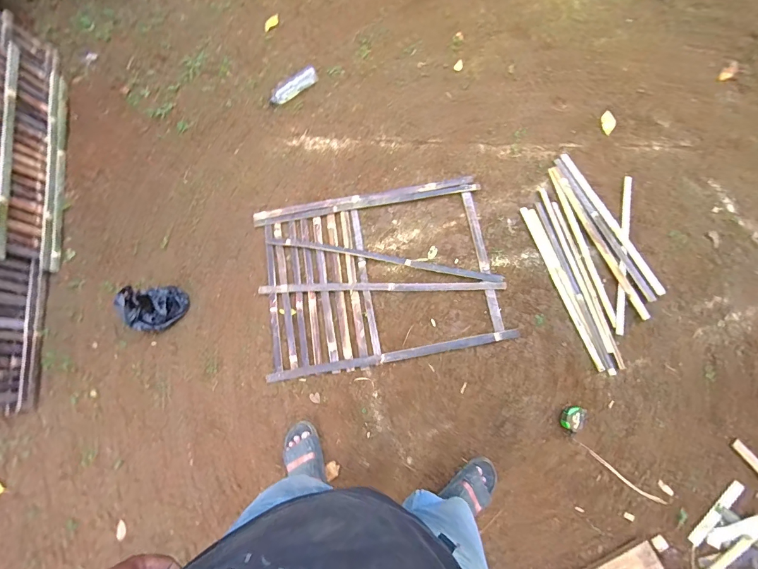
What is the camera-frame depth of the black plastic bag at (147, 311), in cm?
130.8
